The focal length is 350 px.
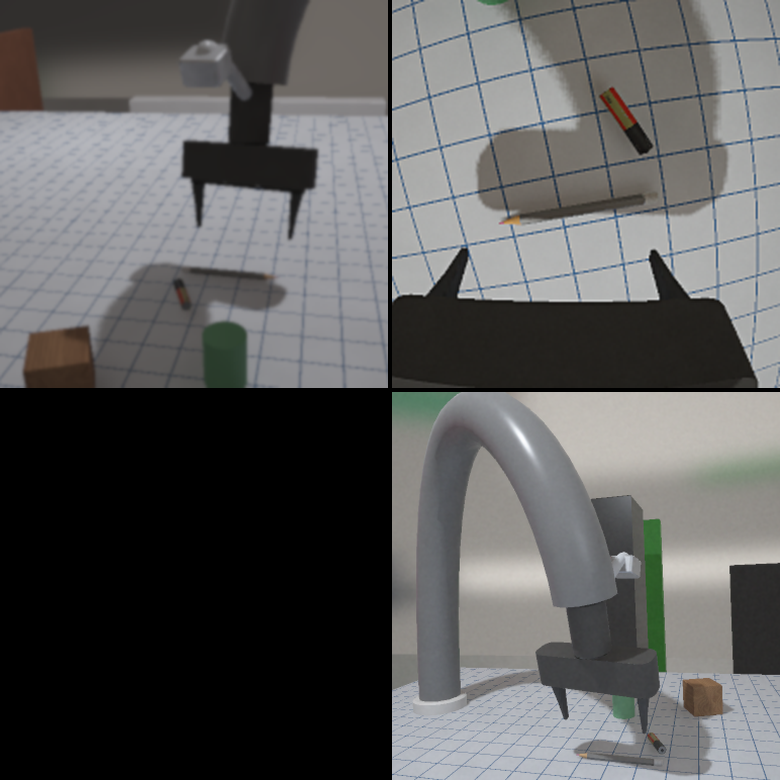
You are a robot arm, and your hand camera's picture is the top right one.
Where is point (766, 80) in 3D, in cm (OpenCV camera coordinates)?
(12.6, -7.9, 21.1)

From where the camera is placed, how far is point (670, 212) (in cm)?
22.7

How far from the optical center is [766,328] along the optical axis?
253 mm

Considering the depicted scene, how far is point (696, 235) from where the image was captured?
0.231 meters

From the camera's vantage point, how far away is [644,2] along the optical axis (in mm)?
197

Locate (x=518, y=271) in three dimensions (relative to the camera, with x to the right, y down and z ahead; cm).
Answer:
(-4.6, 5.3, 23.0)

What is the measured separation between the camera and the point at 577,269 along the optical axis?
9.13 inches

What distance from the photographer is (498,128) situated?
21.0cm

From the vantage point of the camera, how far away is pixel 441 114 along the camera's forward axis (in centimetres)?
20.6

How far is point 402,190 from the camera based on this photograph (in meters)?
0.214

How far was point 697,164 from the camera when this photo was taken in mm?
221
